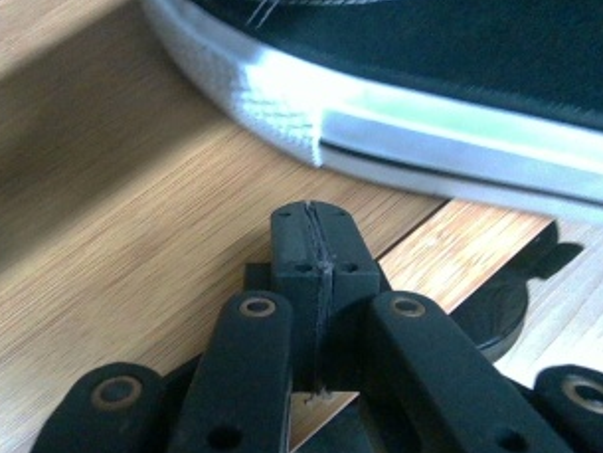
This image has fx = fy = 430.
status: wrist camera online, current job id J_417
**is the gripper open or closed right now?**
the gripper is closed.

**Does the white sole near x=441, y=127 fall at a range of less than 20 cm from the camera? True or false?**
true

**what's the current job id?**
the current job id is J_417.

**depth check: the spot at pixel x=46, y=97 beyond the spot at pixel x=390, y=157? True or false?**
true

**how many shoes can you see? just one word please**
one

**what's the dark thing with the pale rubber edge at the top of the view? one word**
shoe

